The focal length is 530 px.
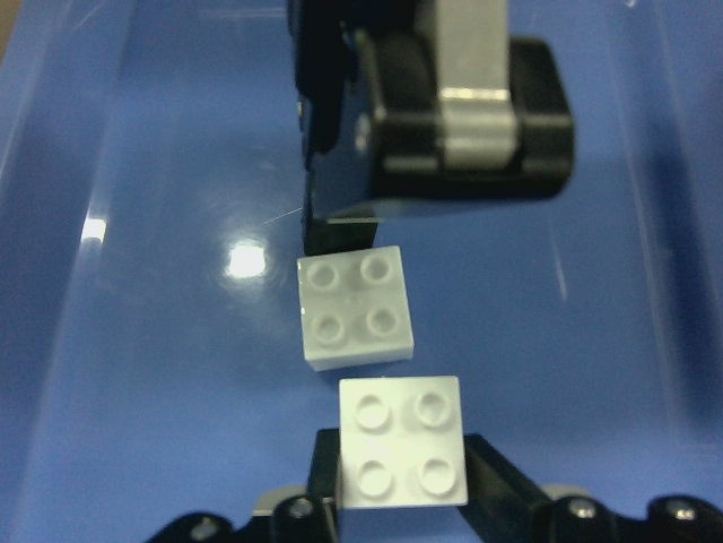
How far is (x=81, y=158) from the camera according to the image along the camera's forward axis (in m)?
0.20

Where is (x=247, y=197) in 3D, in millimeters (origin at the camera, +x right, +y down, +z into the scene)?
(-42, -27, 191)

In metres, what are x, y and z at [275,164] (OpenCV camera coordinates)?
(-0.033, -0.040, 0.194)

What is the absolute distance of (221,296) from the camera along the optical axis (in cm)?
17.9

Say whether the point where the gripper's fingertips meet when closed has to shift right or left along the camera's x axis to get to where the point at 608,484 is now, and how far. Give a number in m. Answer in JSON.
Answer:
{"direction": "right", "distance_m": 0.059}

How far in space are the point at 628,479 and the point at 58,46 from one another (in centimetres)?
24.6

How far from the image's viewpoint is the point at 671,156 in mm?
186

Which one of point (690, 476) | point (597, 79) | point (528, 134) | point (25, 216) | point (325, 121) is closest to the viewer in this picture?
point (528, 134)

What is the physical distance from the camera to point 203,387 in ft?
0.55

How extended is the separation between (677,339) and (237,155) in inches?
6.40

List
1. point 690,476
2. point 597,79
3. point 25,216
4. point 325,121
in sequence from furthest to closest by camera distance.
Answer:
point 597,79
point 25,216
point 690,476
point 325,121

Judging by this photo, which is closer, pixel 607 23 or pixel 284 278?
pixel 284 278

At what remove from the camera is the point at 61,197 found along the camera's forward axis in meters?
0.19

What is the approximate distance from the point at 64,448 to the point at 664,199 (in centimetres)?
21.4

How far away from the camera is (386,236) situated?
18.2 centimetres

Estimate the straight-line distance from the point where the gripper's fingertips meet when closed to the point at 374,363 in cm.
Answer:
3.0

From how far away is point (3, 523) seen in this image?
0.516ft

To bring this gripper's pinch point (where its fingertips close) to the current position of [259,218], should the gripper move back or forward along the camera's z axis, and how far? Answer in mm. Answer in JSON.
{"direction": "forward", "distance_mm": 27}

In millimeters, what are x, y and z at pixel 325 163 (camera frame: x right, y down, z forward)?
(-8, -23, 111)

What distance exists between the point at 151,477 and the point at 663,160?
0.659 ft

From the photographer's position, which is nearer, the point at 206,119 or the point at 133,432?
the point at 133,432

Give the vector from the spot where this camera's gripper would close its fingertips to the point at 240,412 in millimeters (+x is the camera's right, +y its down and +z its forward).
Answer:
(-51, -13, 5)

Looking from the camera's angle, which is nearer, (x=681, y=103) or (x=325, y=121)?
(x=325, y=121)

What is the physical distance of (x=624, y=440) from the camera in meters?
0.16

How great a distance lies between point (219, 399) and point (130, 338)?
3.8 centimetres

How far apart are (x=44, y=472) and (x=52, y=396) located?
23 millimetres

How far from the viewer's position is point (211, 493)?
158mm
